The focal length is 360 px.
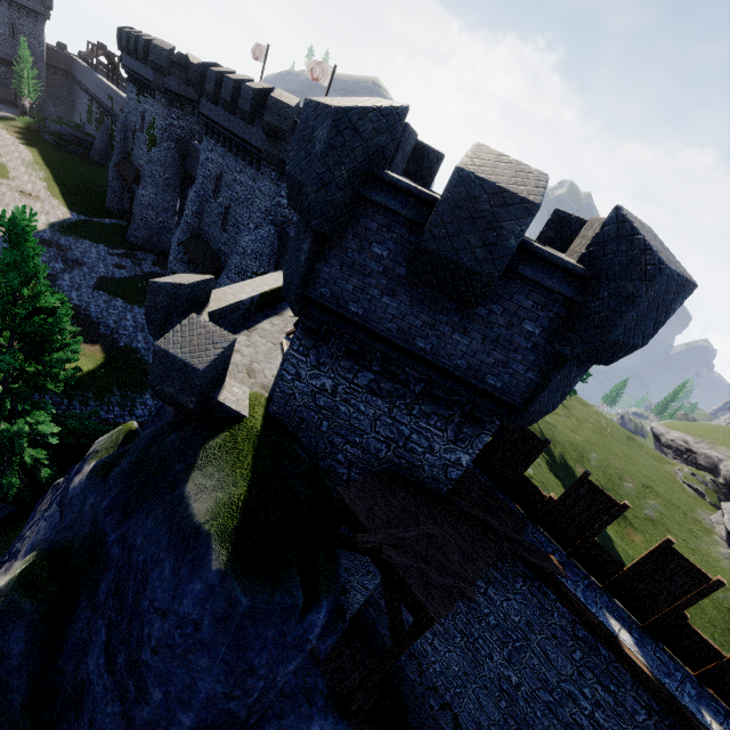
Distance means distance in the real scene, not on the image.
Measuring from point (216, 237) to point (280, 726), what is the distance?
2719cm

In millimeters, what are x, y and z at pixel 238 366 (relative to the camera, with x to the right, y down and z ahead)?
(-4055, 55, 11742)

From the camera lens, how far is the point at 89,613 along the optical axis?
848 centimetres

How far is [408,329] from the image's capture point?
699 cm

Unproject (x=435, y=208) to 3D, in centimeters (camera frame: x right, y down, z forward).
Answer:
(108, -242, 563)

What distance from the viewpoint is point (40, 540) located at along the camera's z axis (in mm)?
10133

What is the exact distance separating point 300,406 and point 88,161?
65098 millimetres

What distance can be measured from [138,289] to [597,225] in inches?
1316

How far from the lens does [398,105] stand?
227 inches

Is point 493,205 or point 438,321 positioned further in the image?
point 438,321

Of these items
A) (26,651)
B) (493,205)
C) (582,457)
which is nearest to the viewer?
(493,205)

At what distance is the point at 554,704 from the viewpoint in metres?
8.68

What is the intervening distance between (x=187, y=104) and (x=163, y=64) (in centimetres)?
348

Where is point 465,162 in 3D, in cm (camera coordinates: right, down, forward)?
(151, -303, 546)

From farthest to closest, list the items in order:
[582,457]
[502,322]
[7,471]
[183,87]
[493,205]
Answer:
[582,457] → [183,87] → [7,471] → [502,322] → [493,205]

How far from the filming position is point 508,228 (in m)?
5.42

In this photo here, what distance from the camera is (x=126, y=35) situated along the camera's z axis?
109ft

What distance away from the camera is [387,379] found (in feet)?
26.0

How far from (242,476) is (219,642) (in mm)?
3071

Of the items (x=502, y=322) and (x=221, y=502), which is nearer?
(x=502, y=322)

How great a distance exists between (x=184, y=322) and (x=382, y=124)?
256 inches

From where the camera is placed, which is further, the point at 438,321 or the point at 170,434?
the point at 170,434

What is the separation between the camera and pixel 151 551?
8.09m
